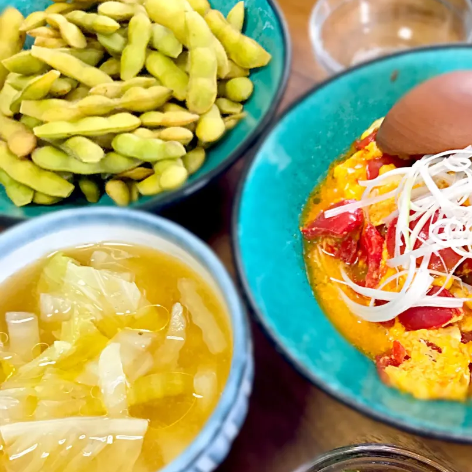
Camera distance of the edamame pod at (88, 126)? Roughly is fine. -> The edamame pod at (88, 126) sits about 43 cm away.
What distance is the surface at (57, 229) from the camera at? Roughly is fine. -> It's 38 cm away.
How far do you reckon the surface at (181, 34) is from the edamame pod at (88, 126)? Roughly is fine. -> About 7 cm, straight-line.
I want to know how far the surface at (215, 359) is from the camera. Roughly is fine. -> The surface at (215, 359) sits about 37 cm away.
